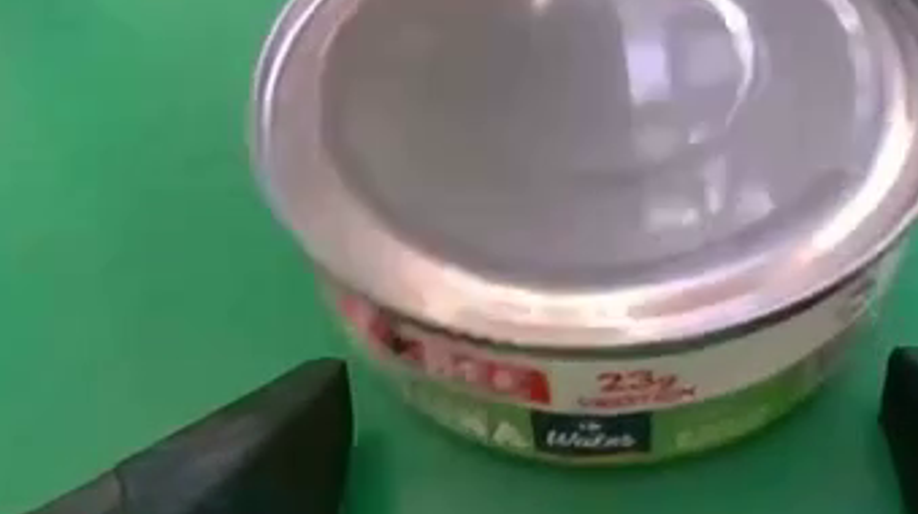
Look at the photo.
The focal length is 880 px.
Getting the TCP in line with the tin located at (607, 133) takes 0 centimetres to the left and 3 centimetres up.
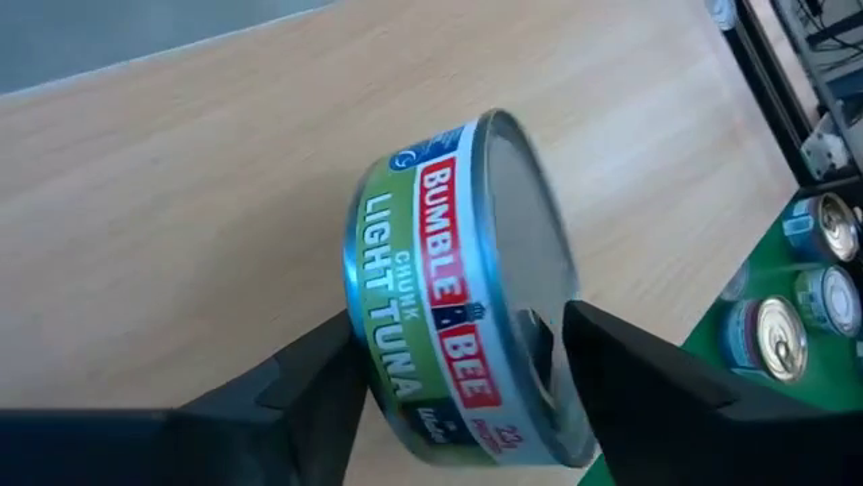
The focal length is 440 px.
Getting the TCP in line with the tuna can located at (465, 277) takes 0 centimetres to the left and 2 centimetres up.
